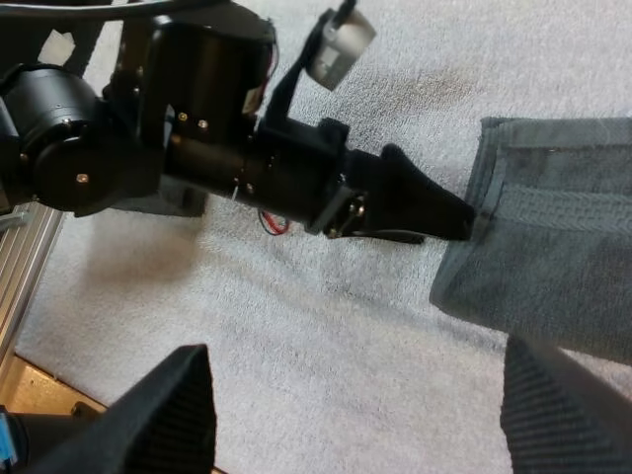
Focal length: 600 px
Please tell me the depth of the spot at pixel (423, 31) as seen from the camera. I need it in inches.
Roughly 19.6 inches.

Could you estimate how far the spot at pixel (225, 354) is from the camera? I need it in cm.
Roughly 50.5 centimetres.

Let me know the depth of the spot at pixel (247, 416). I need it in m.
Roughly 0.477 metres.

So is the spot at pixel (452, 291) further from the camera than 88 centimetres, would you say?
No.

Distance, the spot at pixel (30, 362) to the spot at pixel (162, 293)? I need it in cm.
Roughly 18.5 centimetres.

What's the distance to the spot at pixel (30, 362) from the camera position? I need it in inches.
Roughly 24.8 inches.

